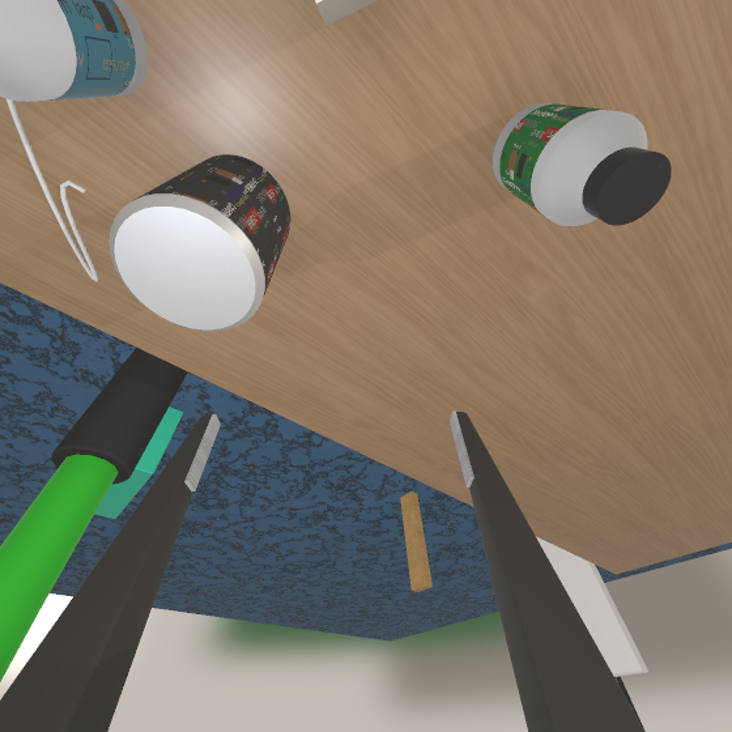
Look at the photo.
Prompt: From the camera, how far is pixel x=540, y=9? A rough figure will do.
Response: Looks like 187 mm.

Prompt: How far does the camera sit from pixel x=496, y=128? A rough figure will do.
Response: It's about 222 mm away.

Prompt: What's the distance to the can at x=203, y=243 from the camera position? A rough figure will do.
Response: Somewhere near 157 mm.

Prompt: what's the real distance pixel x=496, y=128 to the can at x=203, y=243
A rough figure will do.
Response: roughly 205 mm

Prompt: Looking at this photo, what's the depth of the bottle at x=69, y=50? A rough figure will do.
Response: Estimated at 140 mm.

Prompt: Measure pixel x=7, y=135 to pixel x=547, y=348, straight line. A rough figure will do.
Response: It's about 466 mm.

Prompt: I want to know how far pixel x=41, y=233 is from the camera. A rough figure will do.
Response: 255 mm.

